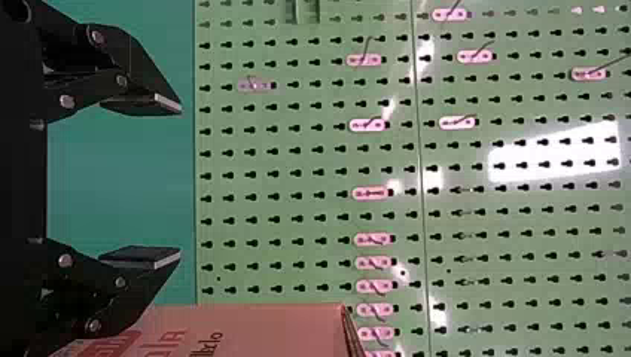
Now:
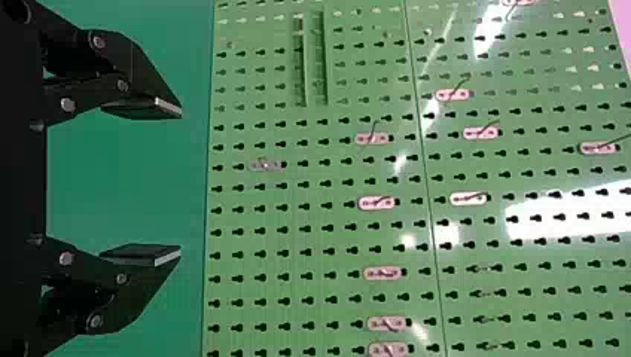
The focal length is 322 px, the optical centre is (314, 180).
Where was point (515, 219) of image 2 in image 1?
[501, 145]
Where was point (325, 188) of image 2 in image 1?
[315, 110]
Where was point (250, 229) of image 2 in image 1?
[240, 151]
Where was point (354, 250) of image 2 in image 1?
[344, 171]
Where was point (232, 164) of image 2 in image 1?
[220, 84]
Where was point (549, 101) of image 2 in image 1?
[548, 24]
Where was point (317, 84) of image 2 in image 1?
[309, 0]
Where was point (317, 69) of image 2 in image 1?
out of view
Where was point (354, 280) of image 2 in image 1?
[343, 199]
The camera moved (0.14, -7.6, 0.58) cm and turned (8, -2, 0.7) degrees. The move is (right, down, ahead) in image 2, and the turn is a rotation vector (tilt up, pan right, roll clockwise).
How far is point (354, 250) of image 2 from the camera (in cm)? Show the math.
In image 1: (344, 171)
Lens distortion: small
Without the rotation = (344, 171) rotated by (-8, 2, -0.7) degrees = (356, 216)
Parallax in y = 216 − 250 = -34 px
Pixels from centre = 216 − 180 = 36 px
Depth = (focal length × move down − pixels from centre × move ahead) ÷ parallax = (322 × (-7.6) − 36 × 0.58) ÷ (-34) = (-2447.2 − 20.88) ÷ (-34) = -2468.08 ÷ (-34) = 72.6 cm
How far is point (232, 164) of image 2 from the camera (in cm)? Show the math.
In image 1: (220, 84)
Lens distortion: small
Without the rotation = (220, 84) rotated by (-8, 2, -0.7) degrees = (234, 133)
Parallax in y = 133 − 164 = -31 px
Pixels from centre = 133 − 180 = -47 px
Depth = (focal length × move down − pixels from centre × move ahead) ÷ parallax = (322 × (-7.6) − (-47) × 0.58) ÷ (-31) = (-2447.2 − (-27.26)) ÷ (-31) = -2419.94 ÷ (-31) = 78.1 cm
